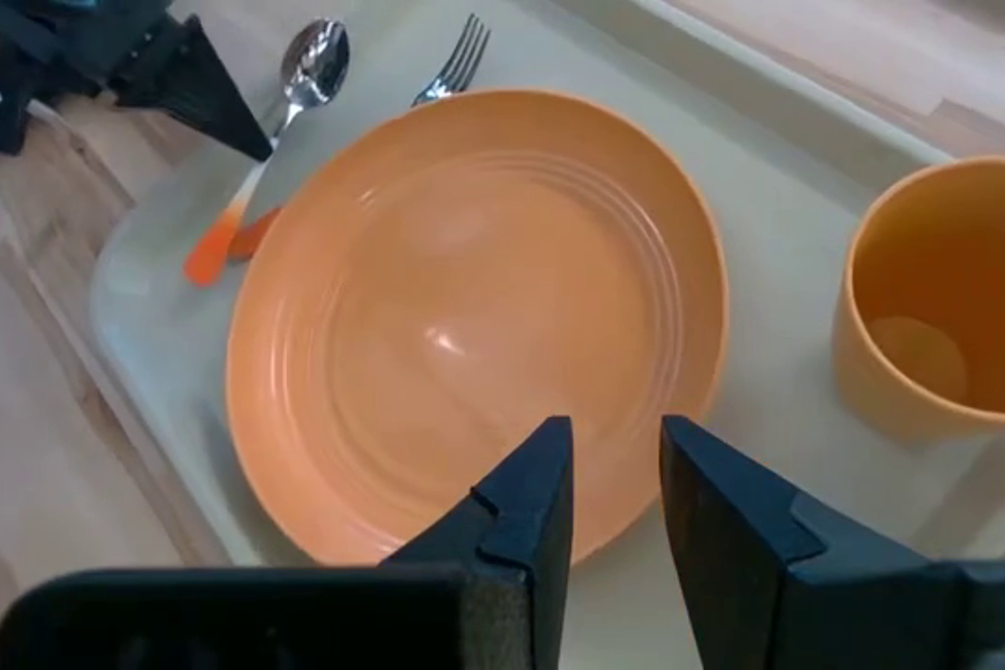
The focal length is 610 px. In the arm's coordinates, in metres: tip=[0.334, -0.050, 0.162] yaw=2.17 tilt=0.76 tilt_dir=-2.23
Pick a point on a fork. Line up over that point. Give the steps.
Fork: at (456, 67)
Spot straight below the gripper: (698, 509)
Gap right in the image ≈ -0.128 m
Gap up in the image ≈ 0.267 m
Image right, in the arm's axes = (cos(yaw), sin(yaw)) = (cos(2.17), sin(2.17)) = (-0.564, 0.826)
Image up, in the arm's axes = (-sin(yaw), cos(yaw)) = (-0.826, -0.564)
Move = gap right × image right + gap up × image up = -0.128 × (-0.564, 0.826) + 0.267 × (-0.826, -0.564) = (-0.148, -0.256) m
Target = tip + move = (0.334, -0.050) + (-0.148, -0.256) = (0.186, -0.306) m
Distance to move = √((-0.148)² + (-0.256)²) = 0.296 m
Lined up already (within 0.02 m)? 0.296 ≥ 0.02, so no
